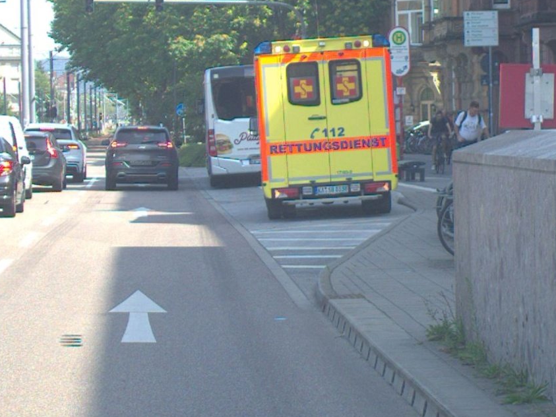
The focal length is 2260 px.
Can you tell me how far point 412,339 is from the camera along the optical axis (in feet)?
51.1

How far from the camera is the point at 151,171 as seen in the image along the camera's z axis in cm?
5593

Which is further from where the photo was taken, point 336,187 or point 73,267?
point 336,187

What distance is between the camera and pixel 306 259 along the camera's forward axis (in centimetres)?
2585

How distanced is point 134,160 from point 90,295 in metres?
34.9

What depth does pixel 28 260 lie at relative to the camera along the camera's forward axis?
83.5ft

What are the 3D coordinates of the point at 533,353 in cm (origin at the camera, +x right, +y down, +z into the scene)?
(140, 79, 1243)

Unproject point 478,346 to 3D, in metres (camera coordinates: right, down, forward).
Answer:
(1.27, 0.87, 14.41)

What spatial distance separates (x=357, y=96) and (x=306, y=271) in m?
11.0

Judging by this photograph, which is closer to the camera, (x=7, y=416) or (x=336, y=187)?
(x=7, y=416)

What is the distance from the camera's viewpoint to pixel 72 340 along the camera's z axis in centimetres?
1646

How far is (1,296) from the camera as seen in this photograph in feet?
67.1

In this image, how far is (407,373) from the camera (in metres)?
13.6

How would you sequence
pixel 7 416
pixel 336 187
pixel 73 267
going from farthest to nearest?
pixel 336 187, pixel 73 267, pixel 7 416

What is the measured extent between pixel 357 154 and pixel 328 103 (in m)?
0.90

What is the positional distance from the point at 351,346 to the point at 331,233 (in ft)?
47.5

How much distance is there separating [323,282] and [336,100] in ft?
40.2

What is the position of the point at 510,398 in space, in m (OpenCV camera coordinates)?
(1.23, 0.99, 11.96)

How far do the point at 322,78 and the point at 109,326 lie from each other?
17.3m

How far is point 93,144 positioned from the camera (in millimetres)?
62422

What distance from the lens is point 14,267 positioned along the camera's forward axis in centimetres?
2416

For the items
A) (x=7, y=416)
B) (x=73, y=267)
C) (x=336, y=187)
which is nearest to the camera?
(x=7, y=416)
